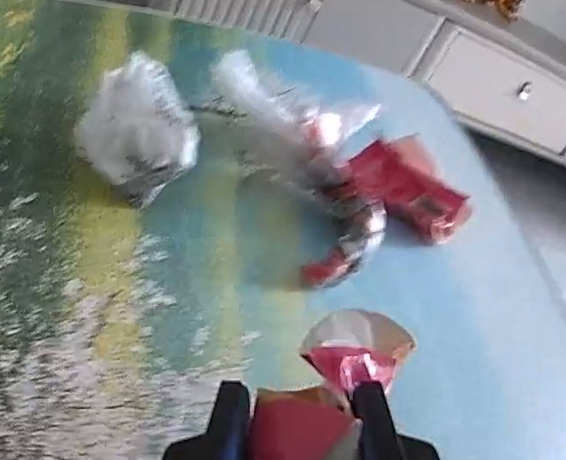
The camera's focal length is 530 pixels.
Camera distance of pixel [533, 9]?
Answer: 142.1 cm
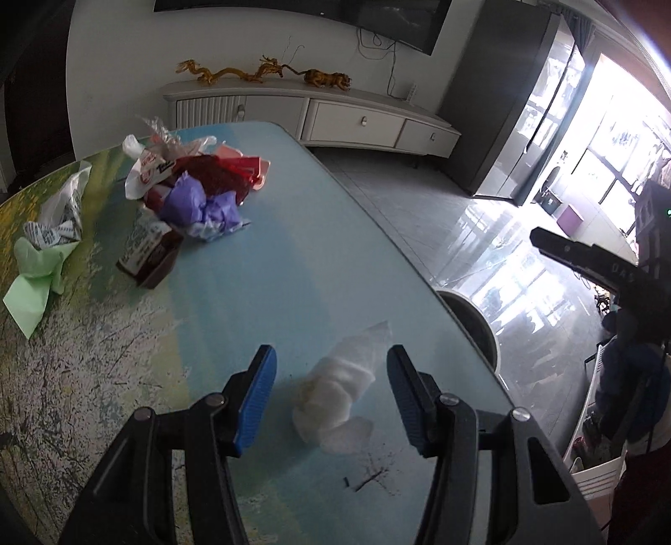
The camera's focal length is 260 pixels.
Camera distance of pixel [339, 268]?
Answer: 20.0 cm
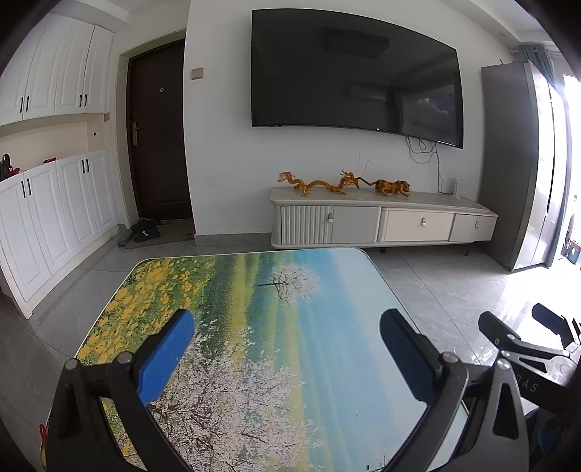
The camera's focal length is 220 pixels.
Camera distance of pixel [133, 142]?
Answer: 176.3 cm
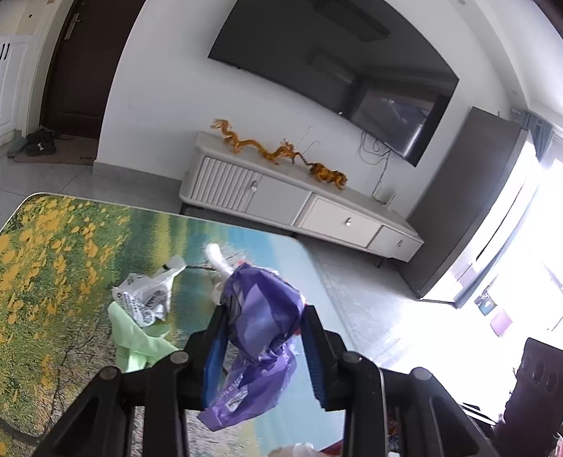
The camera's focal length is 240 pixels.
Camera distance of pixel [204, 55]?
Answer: 96.3 cm
